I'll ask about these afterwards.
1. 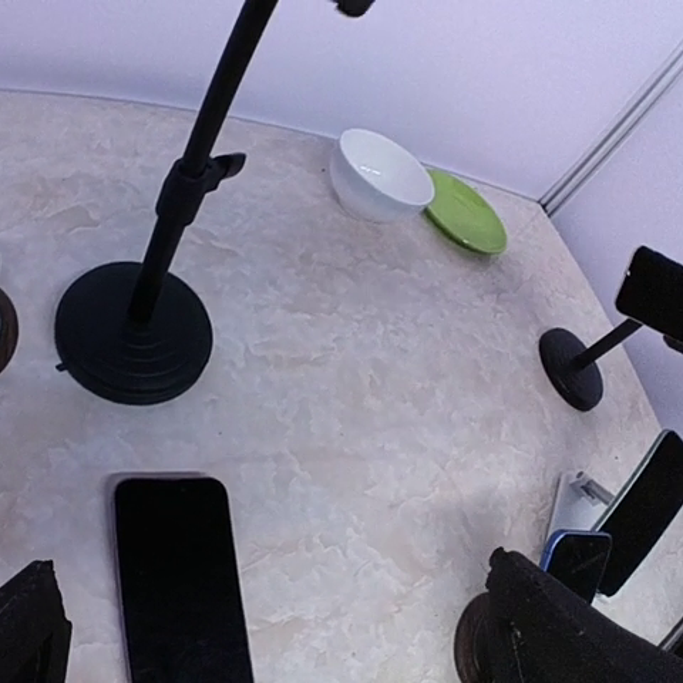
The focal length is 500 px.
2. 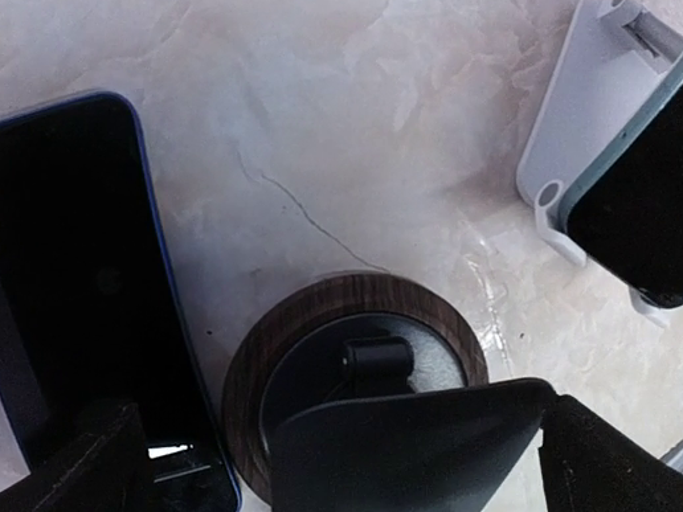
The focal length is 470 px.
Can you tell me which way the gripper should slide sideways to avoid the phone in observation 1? right
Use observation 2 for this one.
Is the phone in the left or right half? left
